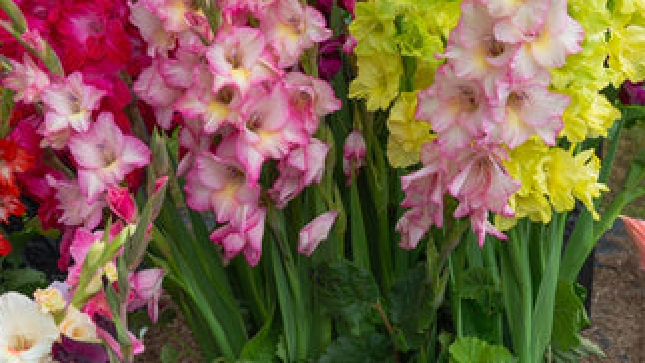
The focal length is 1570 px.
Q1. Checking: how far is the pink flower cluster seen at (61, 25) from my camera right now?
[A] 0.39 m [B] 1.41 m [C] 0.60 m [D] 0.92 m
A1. B

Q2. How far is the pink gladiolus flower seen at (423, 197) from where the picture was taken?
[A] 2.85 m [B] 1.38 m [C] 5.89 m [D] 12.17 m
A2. B

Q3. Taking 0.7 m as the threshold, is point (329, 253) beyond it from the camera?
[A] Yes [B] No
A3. A

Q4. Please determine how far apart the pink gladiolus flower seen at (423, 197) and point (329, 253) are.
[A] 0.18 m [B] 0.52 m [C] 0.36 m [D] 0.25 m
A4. A

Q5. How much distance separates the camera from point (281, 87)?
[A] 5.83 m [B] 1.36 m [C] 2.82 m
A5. B

